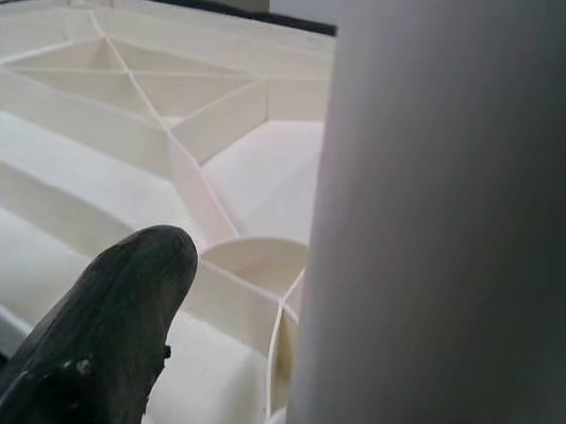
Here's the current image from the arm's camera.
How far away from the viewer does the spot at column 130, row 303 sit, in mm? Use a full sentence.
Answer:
In camera coordinates, the spot at column 130, row 303 has a depth of 69 mm.
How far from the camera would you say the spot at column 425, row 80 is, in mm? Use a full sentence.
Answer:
The picture puts the spot at column 425, row 80 at a depth of 62 mm.
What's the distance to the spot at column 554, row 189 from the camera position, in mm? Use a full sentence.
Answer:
The spot at column 554, row 189 sits 53 mm from the camera.
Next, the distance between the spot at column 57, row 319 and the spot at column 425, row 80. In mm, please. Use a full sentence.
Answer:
Going straight from the spot at column 57, row 319 to the spot at column 425, row 80 covers 65 mm.
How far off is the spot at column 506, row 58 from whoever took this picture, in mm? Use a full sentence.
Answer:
The depth of the spot at column 506, row 58 is 53 mm.
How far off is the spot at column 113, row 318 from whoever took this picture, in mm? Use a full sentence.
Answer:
The camera is separated from the spot at column 113, row 318 by 65 mm.
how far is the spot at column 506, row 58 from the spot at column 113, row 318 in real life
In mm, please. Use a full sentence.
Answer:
The estimated distance from the spot at column 506, row 58 to the spot at column 113, row 318 is 65 mm.
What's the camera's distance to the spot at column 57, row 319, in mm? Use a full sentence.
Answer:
The camera sees the spot at column 57, row 319 at a depth of 64 mm.
